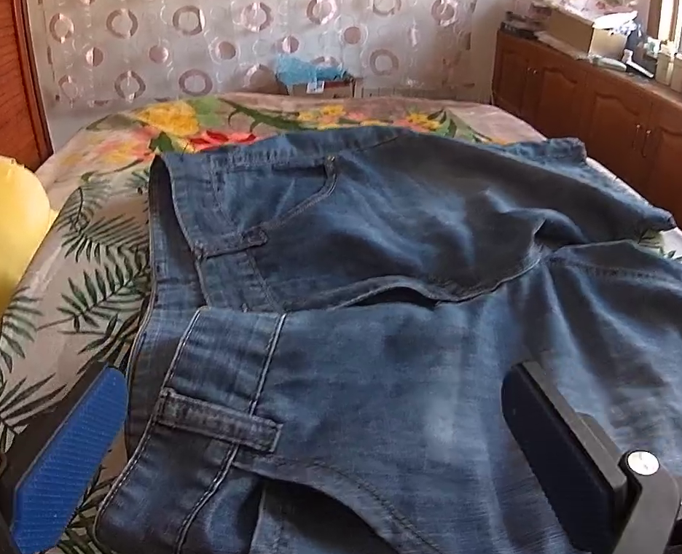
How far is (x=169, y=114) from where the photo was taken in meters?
1.19

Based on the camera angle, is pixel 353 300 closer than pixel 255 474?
No

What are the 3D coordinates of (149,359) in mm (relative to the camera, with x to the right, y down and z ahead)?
(-94, 42, 205)

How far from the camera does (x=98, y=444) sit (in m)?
0.09

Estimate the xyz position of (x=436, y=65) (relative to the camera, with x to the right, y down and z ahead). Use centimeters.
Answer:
(48.1, -102.1, 199.1)

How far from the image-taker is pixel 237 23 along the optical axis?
1742 millimetres

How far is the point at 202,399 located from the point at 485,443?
136 millimetres

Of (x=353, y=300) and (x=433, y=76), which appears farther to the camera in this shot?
(x=433, y=76)

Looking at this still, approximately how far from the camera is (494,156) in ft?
1.42

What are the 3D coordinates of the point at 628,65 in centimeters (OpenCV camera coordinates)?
(119.8, -82.9, 141.6)

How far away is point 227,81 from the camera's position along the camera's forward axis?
189.2 cm

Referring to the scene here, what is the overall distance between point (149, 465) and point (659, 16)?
2.15m

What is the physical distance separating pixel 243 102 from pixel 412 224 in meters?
1.12

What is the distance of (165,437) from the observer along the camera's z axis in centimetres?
17.6

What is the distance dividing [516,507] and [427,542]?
4.4cm

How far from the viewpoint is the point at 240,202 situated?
39.3 centimetres

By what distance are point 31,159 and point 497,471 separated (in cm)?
126.5

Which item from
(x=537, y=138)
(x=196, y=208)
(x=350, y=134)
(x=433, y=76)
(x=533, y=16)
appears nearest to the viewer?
(x=196, y=208)

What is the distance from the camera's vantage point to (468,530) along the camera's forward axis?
16.4 cm

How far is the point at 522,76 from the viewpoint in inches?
73.00

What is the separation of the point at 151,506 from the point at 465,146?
1.395ft

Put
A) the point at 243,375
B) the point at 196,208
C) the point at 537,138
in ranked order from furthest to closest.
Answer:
the point at 537,138
the point at 196,208
the point at 243,375

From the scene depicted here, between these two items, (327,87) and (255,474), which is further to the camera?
(327,87)
